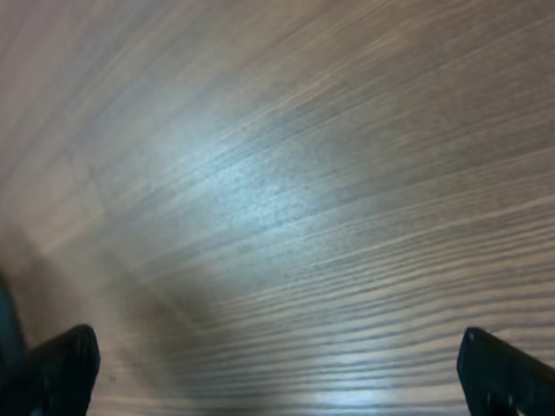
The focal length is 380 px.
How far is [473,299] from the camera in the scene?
24.0 cm

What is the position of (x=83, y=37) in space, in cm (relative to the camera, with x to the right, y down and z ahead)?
(-21.9, -19.3, 42.1)

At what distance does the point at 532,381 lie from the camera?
0.068m

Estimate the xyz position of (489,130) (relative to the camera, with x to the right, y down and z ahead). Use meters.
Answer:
(0.128, -0.047, 0.224)

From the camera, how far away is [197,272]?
371mm

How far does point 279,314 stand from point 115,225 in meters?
0.230

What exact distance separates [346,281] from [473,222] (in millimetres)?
100

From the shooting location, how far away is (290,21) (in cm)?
28.4

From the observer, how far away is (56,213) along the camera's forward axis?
0.498 m

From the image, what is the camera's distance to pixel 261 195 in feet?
1.044

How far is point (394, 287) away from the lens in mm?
267

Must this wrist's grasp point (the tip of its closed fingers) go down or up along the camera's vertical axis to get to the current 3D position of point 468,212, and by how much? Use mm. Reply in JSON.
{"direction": "up", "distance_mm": 32}

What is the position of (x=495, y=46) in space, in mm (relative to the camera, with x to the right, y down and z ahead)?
(127, -94, 217)

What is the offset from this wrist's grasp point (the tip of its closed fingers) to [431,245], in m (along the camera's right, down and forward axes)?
(0.103, -0.009, 0.155)

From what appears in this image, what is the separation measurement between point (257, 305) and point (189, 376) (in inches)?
5.28

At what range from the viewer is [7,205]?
1.875ft

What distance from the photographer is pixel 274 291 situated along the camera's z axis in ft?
1.064

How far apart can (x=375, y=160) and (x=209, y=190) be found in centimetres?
15.8

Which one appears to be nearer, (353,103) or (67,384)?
(67,384)

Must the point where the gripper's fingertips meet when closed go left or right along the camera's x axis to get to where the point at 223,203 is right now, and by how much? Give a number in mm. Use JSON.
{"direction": "left", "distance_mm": 49}

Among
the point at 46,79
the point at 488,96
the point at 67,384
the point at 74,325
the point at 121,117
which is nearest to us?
the point at 67,384

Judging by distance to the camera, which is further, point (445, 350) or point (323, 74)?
point (323, 74)

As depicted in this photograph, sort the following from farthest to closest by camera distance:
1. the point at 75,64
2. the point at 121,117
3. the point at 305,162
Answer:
the point at 75,64, the point at 121,117, the point at 305,162

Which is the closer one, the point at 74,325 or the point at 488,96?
the point at 488,96

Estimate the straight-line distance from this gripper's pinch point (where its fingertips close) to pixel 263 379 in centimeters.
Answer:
27.7

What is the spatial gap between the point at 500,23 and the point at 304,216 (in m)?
0.178

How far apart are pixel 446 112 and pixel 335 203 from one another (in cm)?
9.8
